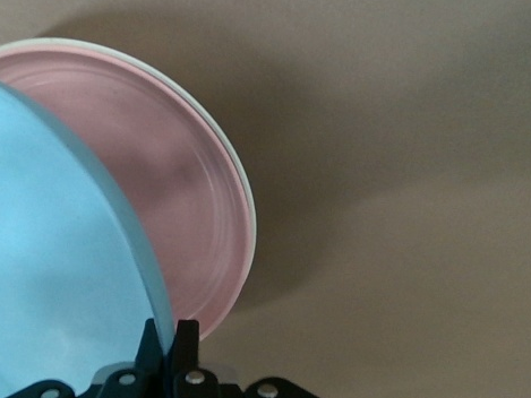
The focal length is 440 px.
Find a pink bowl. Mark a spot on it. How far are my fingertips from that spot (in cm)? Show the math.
Where the fingertips would meet: at (173, 340), depth ≈ 16.4 cm
Pink bowl: at (168, 154), depth ≈ 22.2 cm
Ahead = object depth - fingertip depth = 22.2 - 16.4 = 5.8 cm
Right of the fingertips ≈ -0.6 cm
Down from the fingertips ≈ -7.3 cm
Distance = √(ahead² + right² + down²) = √(5.8² + (-0.6)² + (-7.3)²) = 9.3 cm
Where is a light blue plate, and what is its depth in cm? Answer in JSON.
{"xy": [1, 259], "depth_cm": 19.4}
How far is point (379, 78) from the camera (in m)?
0.209
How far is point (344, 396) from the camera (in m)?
0.288
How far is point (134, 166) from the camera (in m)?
0.230
